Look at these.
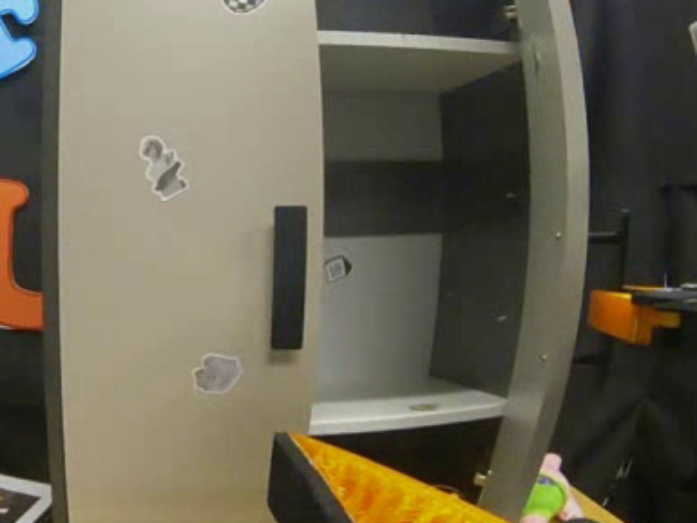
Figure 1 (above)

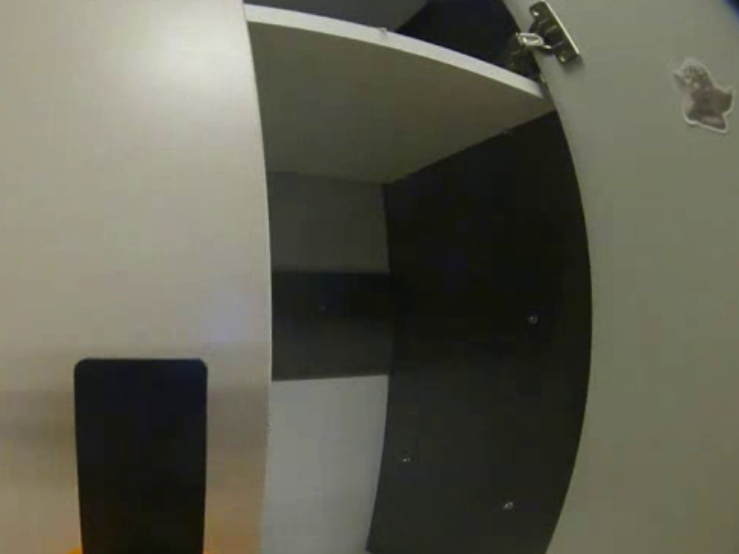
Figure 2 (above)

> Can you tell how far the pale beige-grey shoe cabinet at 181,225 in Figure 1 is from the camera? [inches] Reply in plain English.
The z-distance from the camera to the pale beige-grey shoe cabinet at 181,225 in Figure 1 is 19.6 in.
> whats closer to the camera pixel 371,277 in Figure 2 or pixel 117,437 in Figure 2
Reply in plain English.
Looking at pixel 371,277 in Figure 2 and pixel 117,437 in Figure 2, the camera sits closer to pixel 117,437 in Figure 2.
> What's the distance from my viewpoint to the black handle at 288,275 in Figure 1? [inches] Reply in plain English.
The black handle at 288,275 in Figure 1 lies at roughly 20.0 in from the camera.
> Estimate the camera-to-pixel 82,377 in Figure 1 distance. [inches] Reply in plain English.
Looking through the camera, pixel 82,377 in Figure 1 is about 19.5 in away.
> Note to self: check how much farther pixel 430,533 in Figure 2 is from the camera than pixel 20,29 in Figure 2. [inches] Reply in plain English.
Compared with pixel 20,29 in Figure 2, pixel 430,533 in Figure 2 is farther from the lens by 10.7 in.
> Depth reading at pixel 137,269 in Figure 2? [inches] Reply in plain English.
Pixel 137,269 in Figure 2 has a depth from the camera of 5.7 in.
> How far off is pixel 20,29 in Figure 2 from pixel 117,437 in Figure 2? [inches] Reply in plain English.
The estimated distance from pixel 20,29 in Figure 2 to pixel 117,437 in Figure 2 is 7.1 in.
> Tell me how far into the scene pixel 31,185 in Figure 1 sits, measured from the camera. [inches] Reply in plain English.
The camera is separated from pixel 31,185 in Figure 1 by 33.5 in.
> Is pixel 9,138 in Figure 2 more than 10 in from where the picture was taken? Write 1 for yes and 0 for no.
0
